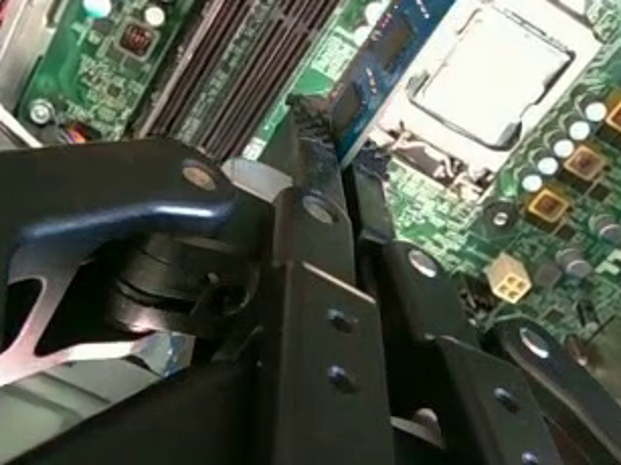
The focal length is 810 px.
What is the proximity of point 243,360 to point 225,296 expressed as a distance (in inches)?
0.94

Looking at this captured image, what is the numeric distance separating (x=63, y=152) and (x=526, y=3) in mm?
168

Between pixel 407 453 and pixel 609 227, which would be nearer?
pixel 407 453

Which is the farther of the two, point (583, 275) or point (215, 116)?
point (583, 275)

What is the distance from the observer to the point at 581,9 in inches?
9.17

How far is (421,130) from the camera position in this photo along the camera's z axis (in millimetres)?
249

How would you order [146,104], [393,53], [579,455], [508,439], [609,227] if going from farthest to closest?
1. [609,227]
2. [146,104]
3. [393,53]
4. [579,455]
5. [508,439]

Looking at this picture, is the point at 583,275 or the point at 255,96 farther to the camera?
the point at 583,275

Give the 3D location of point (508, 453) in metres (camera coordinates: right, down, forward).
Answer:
(0.020, 0.023, 0.085)

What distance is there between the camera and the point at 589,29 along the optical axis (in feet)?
0.77

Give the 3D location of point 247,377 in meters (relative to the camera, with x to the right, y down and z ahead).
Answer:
(-0.007, 0.016, 0.087)

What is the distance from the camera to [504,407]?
0.09 metres

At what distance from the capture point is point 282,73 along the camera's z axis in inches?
9.39

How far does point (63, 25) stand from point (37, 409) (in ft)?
0.50

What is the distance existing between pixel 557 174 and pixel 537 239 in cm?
2.6

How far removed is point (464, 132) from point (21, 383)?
195 mm

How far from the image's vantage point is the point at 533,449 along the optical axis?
0.09 meters

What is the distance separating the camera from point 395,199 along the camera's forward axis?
270mm

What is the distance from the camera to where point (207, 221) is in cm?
10.8

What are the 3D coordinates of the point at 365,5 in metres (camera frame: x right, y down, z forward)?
(0.016, -0.066, 0.233)

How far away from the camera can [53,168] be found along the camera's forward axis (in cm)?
9.7

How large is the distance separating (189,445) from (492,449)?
0.03m

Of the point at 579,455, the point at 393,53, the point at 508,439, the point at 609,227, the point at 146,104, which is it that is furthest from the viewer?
the point at 609,227
